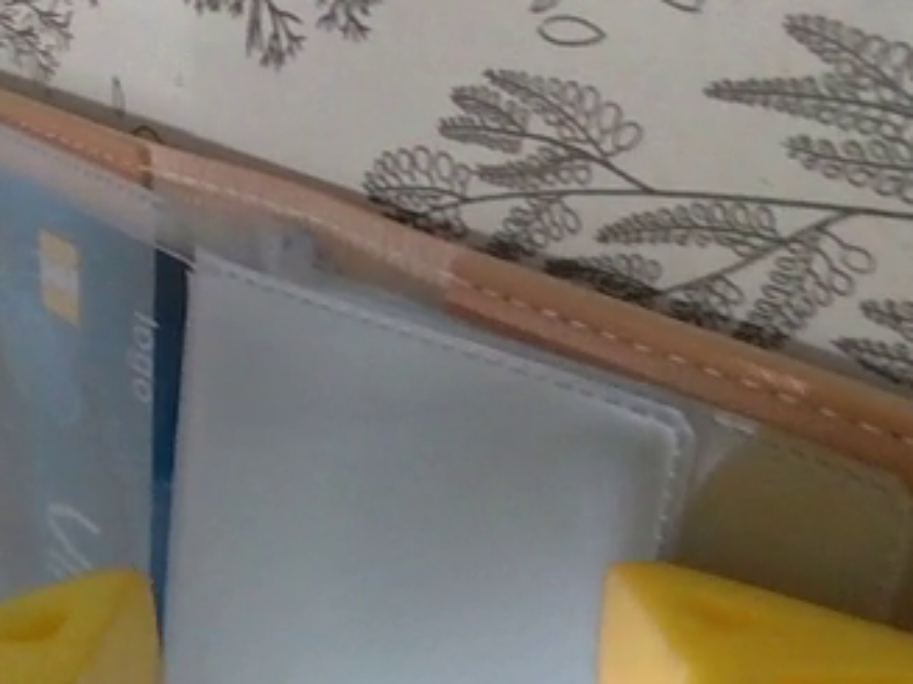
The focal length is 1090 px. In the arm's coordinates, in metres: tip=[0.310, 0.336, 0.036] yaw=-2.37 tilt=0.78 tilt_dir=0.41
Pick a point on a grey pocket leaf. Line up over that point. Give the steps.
Grey pocket leaf: pixel (411, 570)
Going straight down, the gripper lands at: (496, 543)
Offset right in the image ~ -0.010 m
Offset up in the image ~ -0.006 m
Image right, in the arm's axes = (cos(yaw), sin(yaw)) = (cos(-2.37), sin(-2.37)) = (-0.717, -0.697)
Image up, in the arm's axes = (-sin(yaw), cos(yaw)) = (0.697, -0.717)
Move = offset right * image right + offset up * image up = -0.010 * (-0.717, -0.697) + (-0.006) * (0.697, -0.717) = (0.003, 0.011) m
New position = tip + move = (0.310, 0.336) + (0.003, 0.011) = (0.313, 0.347) m
Distance to move = sqrt(0.003**2 + 0.011**2) = 0.011 m
Lined up before moving (within 0.02 m)? 0.011 < 0.02, so yes
